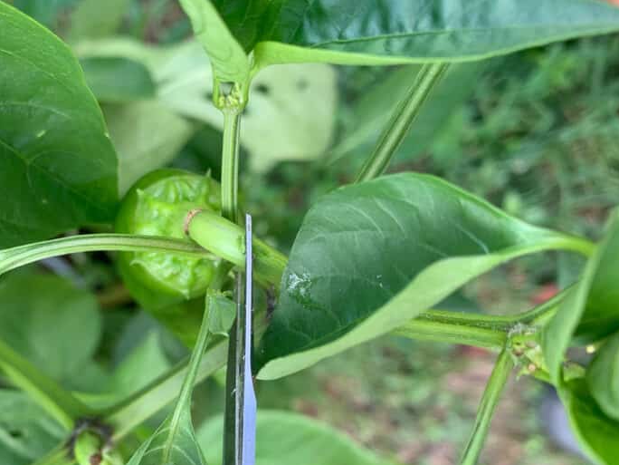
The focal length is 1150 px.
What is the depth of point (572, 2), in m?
0.175
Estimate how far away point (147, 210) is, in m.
0.240
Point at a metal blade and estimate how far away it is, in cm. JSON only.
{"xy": [242, 418], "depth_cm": 20.9}
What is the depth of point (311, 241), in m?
0.198
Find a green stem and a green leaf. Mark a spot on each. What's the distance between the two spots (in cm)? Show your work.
Green stem: at (92, 247), depth ≈ 21.6 cm
Green leaf: at (386, 263), depth ≈ 19.4 cm
Difference across the image ≈ 5.2 cm
Depth difference = 21.6 − 19.4 = 2.2 cm
Total distance = √(difference across the image² + depth difference²) = √(5.2² + 2.2²) = 5.6 cm
